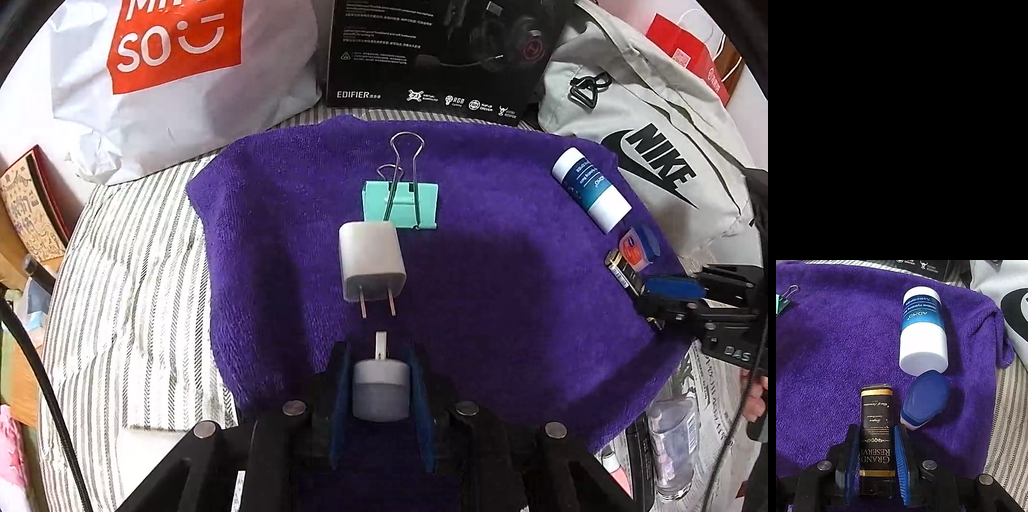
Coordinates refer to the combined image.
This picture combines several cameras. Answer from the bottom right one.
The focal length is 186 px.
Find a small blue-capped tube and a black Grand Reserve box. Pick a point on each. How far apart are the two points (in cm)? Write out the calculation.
Small blue-capped tube: at (925, 402), depth ≈ 10.0 cm
Black Grand Reserve box: at (876, 431), depth ≈ 11.5 cm
Gap in the image plane ≈ 3.4 cm
Depth gap = 11.5 − 10.0 = 1.5 cm
Distance = √(gap in the image plane² + depth gap²) = √(3.4² + 1.5²) = 3.7 cm
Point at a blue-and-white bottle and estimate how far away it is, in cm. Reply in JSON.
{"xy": [922, 330], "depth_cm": 12.1}
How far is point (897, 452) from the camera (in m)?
0.099
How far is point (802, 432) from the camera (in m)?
0.127
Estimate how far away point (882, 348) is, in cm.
15.5
